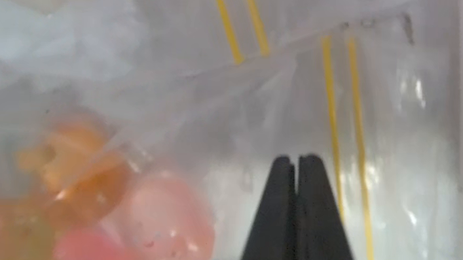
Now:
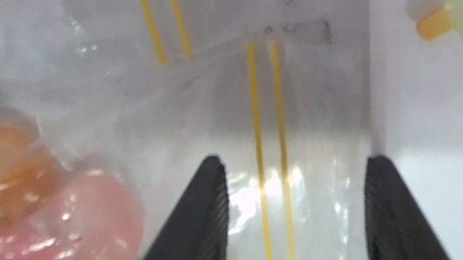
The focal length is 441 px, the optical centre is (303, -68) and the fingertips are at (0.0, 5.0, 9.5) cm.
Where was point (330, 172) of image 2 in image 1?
[408, 178]
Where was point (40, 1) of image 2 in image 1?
out of view
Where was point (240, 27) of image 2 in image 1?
[316, 22]
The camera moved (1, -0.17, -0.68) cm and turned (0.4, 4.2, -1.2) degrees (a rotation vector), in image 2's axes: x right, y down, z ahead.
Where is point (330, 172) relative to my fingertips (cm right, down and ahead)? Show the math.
Same point in image 1: (408, 178)
Lens distortion: small
With the camera's turn undone = (408, 178) rotated by (-0.4, -4.2, 1.2) degrees = (370, 180)
Parallax in x = 370 - 330 = 40 px
Pixels from centre = 370 - 303 = 67 px
Depth = (focal length × move right - pixels from centre × move ahead) / parallax = (441 × 1 - 67 × (-0.68)) / 40 = (441 - (-45.56)) / 40 = 486.56 / 40 = 12.2 cm
Right of the camera ≈ 0.8 cm
Down from the camera ≈ 6.2 cm
Offset = (right, down, depth) - fingertips = (0.8, 6.2, 12.2) - (0.0, 5.0, 9.5) = (0.8, 1.2, 2.7) cm
Is that point where the fingertips would close? no
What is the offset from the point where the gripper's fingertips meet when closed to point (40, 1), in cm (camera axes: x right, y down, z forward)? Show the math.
Same point in image 1: out of view, so can't triangulate
Depth by eye ≈ 9.7 cm
Right of the camera = (x - centre x) × depth / focal length = (40 - 303) × 9.7 / 441 = -5.8 cm
Down from the camera = (y - centre y) × depth / focal length = (1 - (-68)) × 9.7 / 441 = 1.5 cm
Offset = (right, down, depth) - fingertips = (-5.8, 1.5, 9.7) - (0.0, 5.0, 9.5) = (-5.8, -3.5, 0.2) cm
Is that point where the fingertips would close? no
